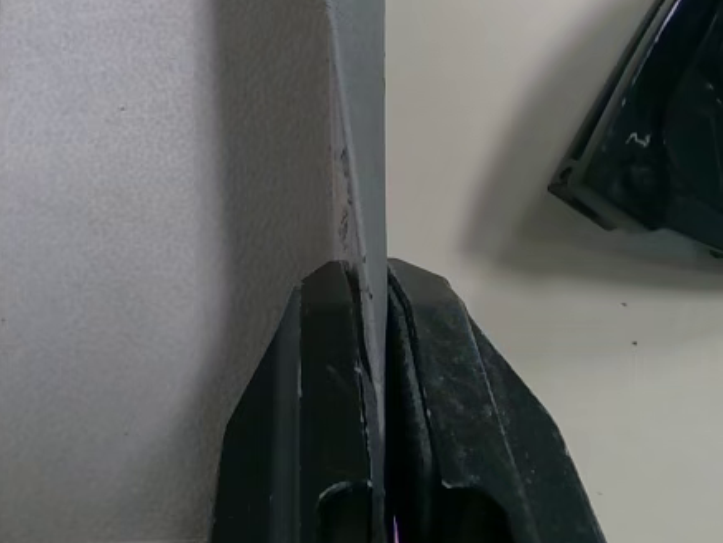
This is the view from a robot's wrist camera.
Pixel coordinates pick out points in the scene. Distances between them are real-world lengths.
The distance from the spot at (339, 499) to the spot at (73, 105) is 0.09 metres.
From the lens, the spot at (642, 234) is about 0.11 metres away.
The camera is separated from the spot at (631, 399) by 0.11 metres.
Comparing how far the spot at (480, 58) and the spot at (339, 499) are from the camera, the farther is the spot at (480, 58).
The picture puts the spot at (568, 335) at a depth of 0.11 metres.
